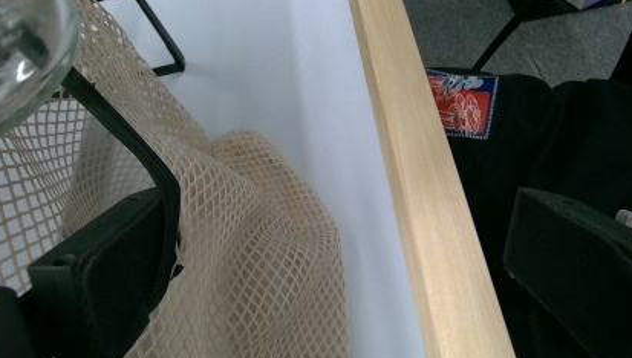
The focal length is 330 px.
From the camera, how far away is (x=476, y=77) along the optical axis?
0.408 metres

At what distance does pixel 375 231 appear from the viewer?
0.793 ft

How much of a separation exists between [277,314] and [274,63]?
24.0 centimetres

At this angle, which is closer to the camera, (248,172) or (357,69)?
(248,172)

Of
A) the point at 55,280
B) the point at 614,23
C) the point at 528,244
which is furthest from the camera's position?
the point at 614,23

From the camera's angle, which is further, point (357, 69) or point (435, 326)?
point (357, 69)

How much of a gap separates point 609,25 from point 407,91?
4.657 feet

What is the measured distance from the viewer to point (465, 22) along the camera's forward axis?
4.344ft

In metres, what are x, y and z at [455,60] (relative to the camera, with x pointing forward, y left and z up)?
(1.253, -0.526, 0.449)

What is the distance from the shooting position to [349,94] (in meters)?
0.299

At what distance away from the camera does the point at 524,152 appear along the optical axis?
35.5 centimetres

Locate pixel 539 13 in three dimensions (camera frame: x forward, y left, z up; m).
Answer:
(1.295, -0.872, 0.649)

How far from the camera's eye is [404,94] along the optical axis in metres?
0.311

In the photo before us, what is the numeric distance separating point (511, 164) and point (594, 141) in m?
0.071

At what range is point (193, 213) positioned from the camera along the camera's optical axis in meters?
0.163

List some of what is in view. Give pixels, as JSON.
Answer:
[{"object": "mesh", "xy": [242, 250]}]

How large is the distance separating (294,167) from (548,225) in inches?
8.38

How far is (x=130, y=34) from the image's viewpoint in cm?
40.4
